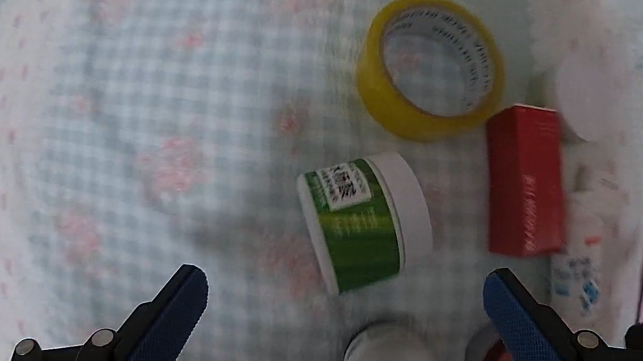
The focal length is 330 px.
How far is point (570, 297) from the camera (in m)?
0.20
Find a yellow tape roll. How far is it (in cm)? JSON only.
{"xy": [429, 61], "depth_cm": 22.4}
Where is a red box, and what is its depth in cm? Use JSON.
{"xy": [525, 181], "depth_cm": 18.8}
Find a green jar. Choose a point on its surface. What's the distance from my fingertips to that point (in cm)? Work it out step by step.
Where the fingertips would meet: at (345, 263), depth ≈ 13.1 cm
Green jar: at (366, 221), depth ≈ 15.2 cm
Forward = object depth - fingertip depth = 15.2 - 13.1 = 2.1 cm
Right of the fingertips ≈ 0.9 cm
Down from the fingertips ≈ -1.5 cm
Straight-line distance = √(forward² + right² + down²) = √(2.1² + 0.9² + (-1.5)²) = 2.7 cm
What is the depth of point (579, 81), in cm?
20.1
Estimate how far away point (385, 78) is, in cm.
18.0
